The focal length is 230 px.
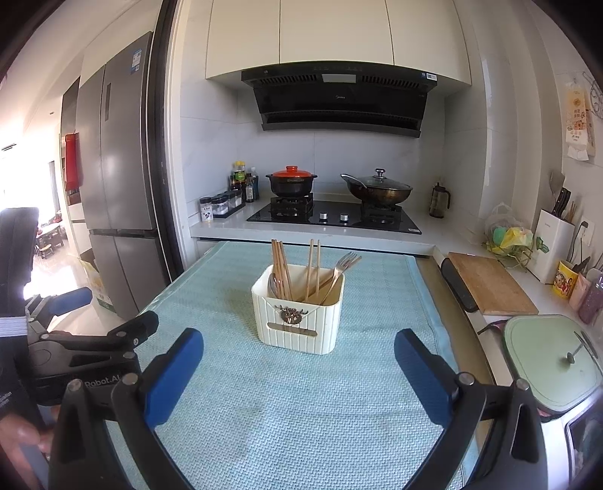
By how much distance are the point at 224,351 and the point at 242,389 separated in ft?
0.34

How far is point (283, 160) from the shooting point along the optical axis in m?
1.29

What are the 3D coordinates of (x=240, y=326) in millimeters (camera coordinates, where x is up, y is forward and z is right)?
(-148, 498, -130)

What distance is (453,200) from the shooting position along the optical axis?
3.186 feet

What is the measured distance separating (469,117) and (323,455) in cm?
127.6

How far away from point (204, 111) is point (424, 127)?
1.19 metres

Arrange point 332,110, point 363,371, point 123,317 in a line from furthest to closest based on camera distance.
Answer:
1. point 123,317
2. point 332,110
3. point 363,371

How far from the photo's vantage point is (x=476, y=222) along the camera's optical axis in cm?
75.8

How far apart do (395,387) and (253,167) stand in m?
1.36

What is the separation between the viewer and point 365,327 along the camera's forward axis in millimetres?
493

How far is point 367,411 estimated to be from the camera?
309mm

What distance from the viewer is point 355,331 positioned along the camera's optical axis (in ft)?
1.58

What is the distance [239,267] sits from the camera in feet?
2.42

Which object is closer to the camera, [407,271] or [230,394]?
[230,394]

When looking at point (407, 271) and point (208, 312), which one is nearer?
point (208, 312)

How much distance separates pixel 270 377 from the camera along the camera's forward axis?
1.236 ft

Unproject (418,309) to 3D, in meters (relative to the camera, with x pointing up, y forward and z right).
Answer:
(-0.126, 0.535, 0.311)
